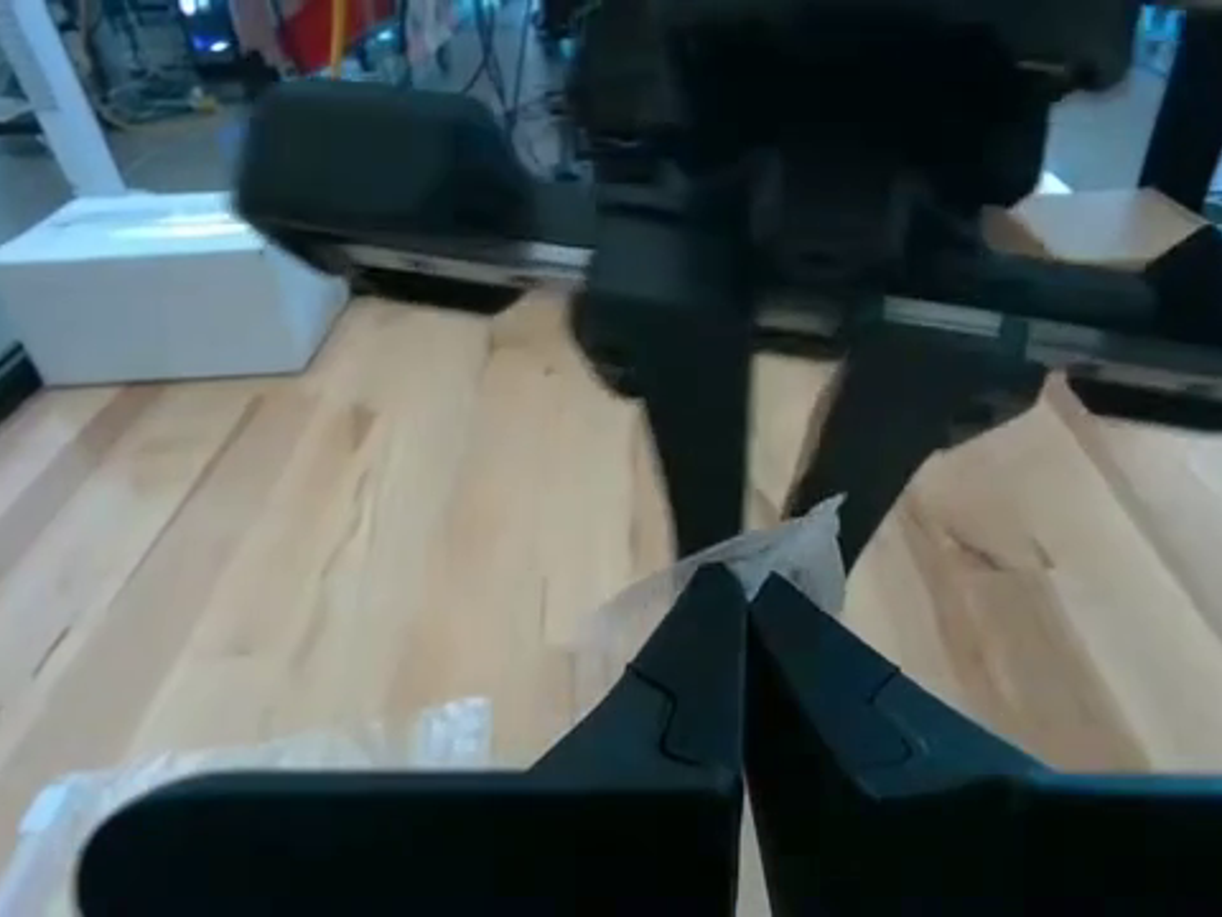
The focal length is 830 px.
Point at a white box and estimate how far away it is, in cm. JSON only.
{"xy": [151, 291], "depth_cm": 45.6}
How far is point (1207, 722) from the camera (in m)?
0.280
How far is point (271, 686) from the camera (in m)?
0.309
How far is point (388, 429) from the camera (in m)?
0.442
